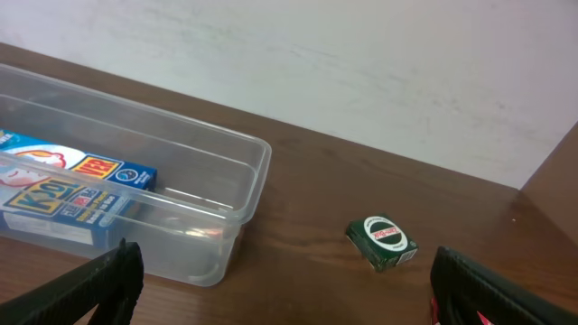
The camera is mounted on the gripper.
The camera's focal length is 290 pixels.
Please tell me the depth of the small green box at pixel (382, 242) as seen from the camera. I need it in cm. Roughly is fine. about 34 cm
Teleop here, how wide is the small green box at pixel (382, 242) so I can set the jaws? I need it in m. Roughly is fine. about 0.06 m
